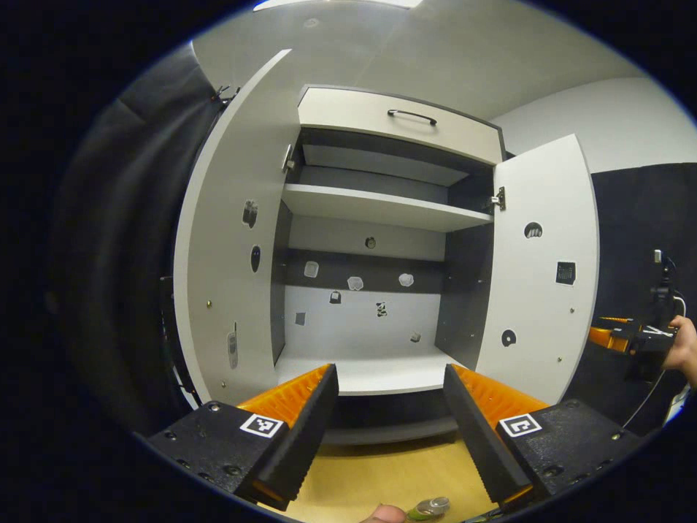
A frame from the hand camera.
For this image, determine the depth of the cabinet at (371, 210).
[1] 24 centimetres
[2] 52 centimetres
[2] 52 centimetres
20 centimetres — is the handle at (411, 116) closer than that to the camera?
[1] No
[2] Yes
[1] No
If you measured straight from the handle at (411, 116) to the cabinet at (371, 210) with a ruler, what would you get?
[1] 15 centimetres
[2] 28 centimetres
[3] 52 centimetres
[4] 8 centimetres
[2] 28 centimetres
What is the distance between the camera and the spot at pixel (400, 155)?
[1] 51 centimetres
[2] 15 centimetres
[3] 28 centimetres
[1] 51 centimetres
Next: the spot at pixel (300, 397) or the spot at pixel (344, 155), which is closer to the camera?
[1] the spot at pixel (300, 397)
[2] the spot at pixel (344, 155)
[1] the spot at pixel (300, 397)
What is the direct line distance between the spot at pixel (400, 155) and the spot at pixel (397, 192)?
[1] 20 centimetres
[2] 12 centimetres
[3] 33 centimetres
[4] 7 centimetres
[1] 20 centimetres
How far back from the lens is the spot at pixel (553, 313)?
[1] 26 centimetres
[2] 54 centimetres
[1] 26 centimetres
